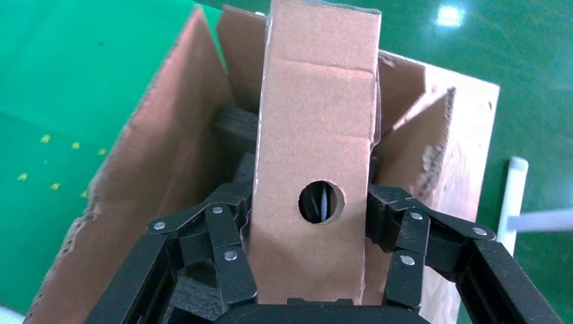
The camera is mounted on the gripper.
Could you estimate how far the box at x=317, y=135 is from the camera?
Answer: 5.2 inches
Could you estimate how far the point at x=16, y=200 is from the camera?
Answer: 19.3 inches
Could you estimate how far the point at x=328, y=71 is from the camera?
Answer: 5.2 inches
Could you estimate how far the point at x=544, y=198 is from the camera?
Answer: 20.8 inches
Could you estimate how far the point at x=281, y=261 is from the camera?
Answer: 5.1 inches
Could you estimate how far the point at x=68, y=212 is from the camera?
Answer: 19.2 inches
